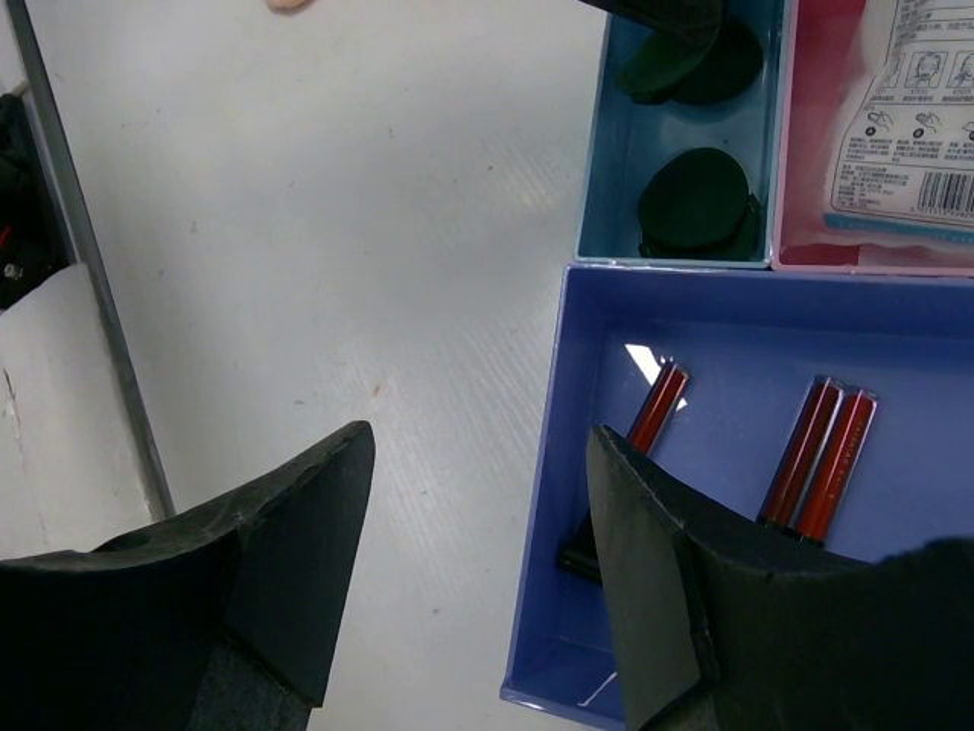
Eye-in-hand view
How far past the fingertips, in the pointing direction, is the green disc at (694,201)? Answer in cm. Just the number. Answer: 15.9
so is the green disc at (694,201) left of the tool tip or what Answer: no
How far across, left or right, is the blue tray at (752,335) from the jaws? Answer in cm. Answer: right by 12.2
How far into the scene is the blue tray at (752,335), counting from the camera? Answer in cm. Just the number. Answer: 27.5
